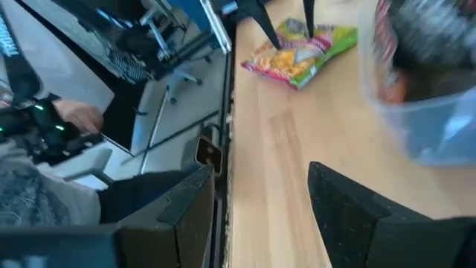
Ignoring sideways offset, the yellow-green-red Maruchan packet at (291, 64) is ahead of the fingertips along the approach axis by 0.245 m.
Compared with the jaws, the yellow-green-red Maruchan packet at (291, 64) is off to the right.
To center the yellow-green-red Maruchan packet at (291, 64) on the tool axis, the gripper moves 0.064 m right and 0.027 m up.
